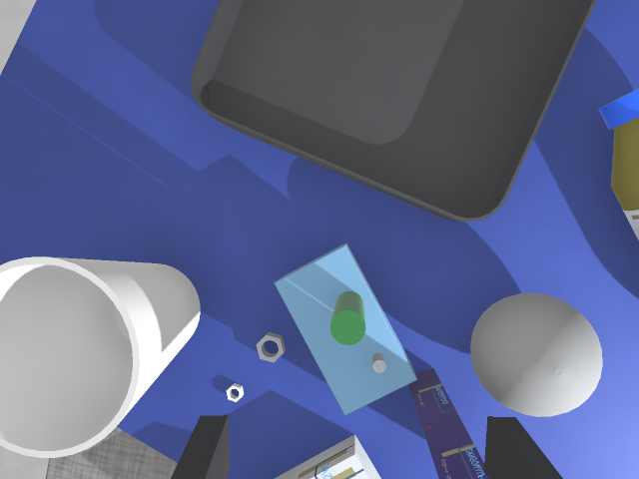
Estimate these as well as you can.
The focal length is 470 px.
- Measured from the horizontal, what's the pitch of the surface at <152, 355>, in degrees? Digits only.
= 84
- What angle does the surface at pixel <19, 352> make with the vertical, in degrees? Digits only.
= 7
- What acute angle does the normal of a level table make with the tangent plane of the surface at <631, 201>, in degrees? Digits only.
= 9
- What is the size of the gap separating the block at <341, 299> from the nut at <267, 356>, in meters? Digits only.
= 0.019
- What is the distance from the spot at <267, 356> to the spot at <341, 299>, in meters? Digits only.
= 0.085
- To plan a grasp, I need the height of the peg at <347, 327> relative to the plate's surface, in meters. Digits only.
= 0.058
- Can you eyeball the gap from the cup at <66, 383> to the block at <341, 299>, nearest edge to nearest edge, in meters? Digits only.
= 0.054
